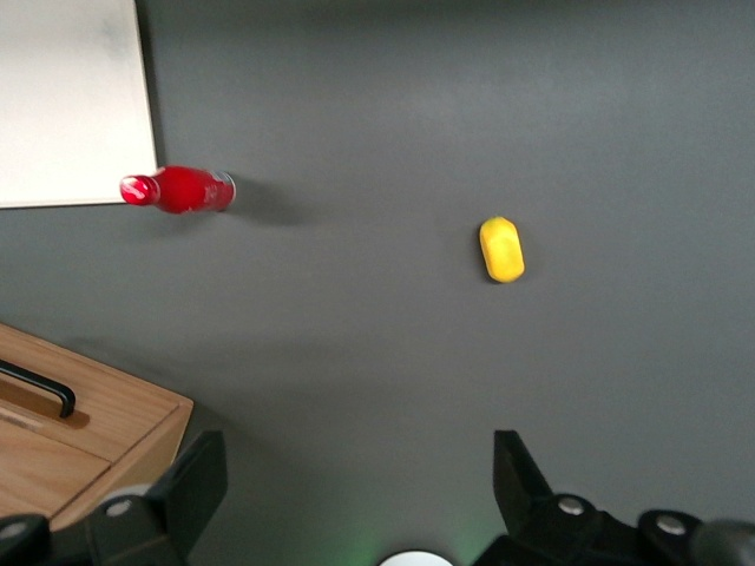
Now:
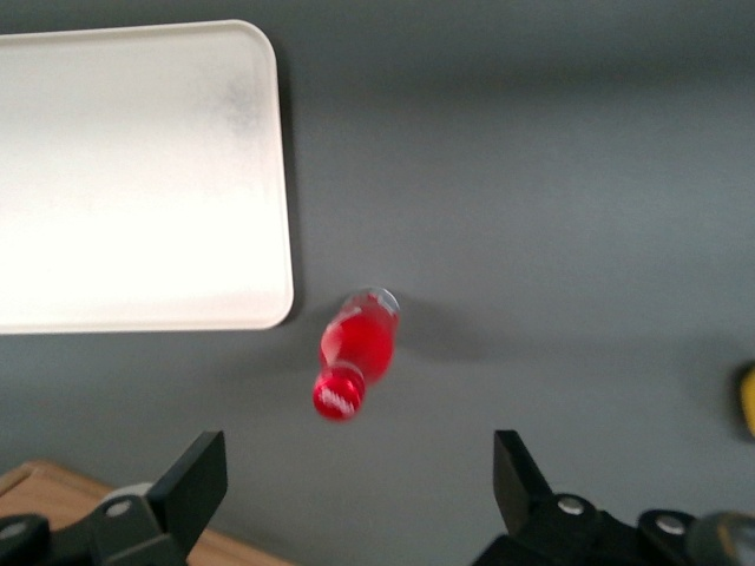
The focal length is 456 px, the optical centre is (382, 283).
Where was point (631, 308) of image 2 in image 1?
[397, 183]
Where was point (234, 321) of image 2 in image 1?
[117, 197]
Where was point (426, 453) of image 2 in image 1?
[261, 296]
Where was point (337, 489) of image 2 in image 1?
[199, 326]
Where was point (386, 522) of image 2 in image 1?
[236, 351]
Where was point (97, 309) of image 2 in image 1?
[15, 190]
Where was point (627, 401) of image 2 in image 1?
[401, 253]
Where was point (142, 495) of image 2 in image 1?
on the gripper
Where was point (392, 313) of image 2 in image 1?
[219, 180]
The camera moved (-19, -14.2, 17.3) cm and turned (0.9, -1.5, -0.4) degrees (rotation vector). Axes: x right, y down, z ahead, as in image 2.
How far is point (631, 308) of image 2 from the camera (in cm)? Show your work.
Same point in image 1: (397, 183)
Lens distortion: small
Without the rotation = (397, 183) rotated by (-0.9, 1.5, 0.4) degrees = (410, 191)
Shift in x = 410 - 631 = -221 px
Pixels from centre = 410 - 382 = 28 px
Depth = (focal length · move right - pixels from centre · move ahead) / shift = (456 · (-19) - 28 · 17.3) / (-221) = (-8664 - 484.4) / (-221) = -9148.4 / (-221) = 41.4 cm
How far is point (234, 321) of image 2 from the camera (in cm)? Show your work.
Same point in image 1: (117, 197)
Lens distortion: small
Without the rotation = (117, 197) rotated by (-0.9, 1.5, 0.4) degrees = (134, 204)
Shift in y = 204 - 321 = -117 px
Pixels from centre = 204 - 283 = -79 px
Depth = (focal length · move down - pixels from centre · move ahead) / shift = (456 · (-14.2) - (-79) · 17.3) / (-117) = (-6475.2 - (-1366.7)) / (-117) = -5108.5 / (-117) = 43.7 cm
